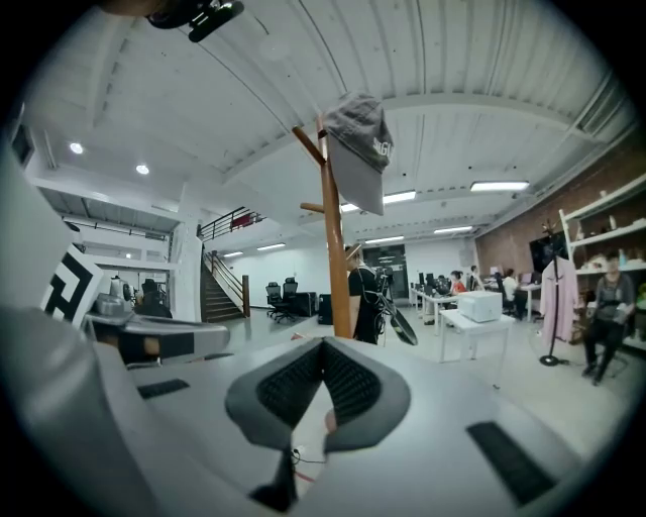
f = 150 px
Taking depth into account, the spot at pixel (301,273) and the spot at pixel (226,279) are 2.56 meters apart.
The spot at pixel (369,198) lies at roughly 0.22 meters from the camera.
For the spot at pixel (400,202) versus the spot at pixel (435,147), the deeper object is the spot at pixel (400,202).
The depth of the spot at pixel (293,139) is 1.32 meters.
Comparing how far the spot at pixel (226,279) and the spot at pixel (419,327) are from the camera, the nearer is the spot at pixel (419,327).
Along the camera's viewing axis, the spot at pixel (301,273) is 4.64 meters out.
